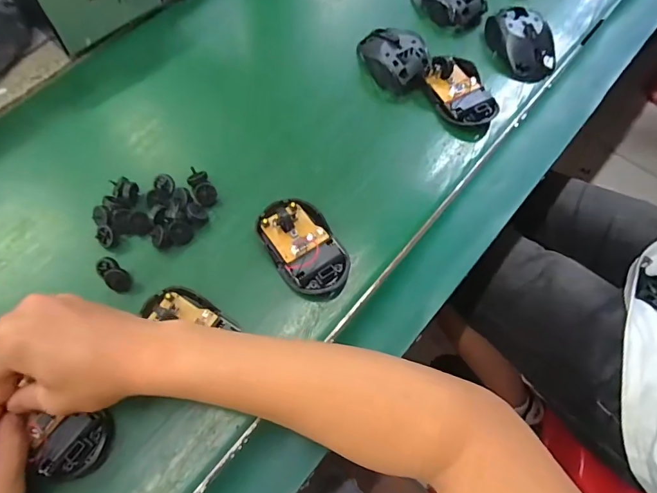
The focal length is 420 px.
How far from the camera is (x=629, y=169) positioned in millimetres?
1379

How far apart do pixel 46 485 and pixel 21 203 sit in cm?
25.2

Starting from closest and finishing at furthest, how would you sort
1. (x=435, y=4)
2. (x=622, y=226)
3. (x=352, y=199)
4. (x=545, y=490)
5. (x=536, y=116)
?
(x=545, y=490), (x=352, y=199), (x=536, y=116), (x=435, y=4), (x=622, y=226)

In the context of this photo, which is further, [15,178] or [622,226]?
[622,226]

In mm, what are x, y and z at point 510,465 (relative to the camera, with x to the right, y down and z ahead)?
(101, 122, 230)

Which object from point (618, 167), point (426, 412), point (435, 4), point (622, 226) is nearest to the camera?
point (426, 412)

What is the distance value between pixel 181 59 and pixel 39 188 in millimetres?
210

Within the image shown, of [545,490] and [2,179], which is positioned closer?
[545,490]

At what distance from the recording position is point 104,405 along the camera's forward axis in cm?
25.5

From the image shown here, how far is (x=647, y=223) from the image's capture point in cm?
63.0

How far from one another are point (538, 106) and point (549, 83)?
3.4cm

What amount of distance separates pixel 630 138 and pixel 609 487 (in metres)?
1.311

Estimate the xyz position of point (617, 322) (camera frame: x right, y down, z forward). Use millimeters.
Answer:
(336, 92, 507)

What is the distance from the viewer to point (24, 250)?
0.366 metres

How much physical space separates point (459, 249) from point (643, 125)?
1487 millimetres

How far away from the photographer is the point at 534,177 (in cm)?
42.3

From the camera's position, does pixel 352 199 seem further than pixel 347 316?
Yes

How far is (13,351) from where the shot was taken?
0.755 ft

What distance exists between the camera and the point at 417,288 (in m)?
0.369

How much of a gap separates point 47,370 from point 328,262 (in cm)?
21.6

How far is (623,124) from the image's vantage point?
1484 millimetres

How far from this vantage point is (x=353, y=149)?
44.1 cm

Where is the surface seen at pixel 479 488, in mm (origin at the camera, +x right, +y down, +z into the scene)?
(85, 139, 233)
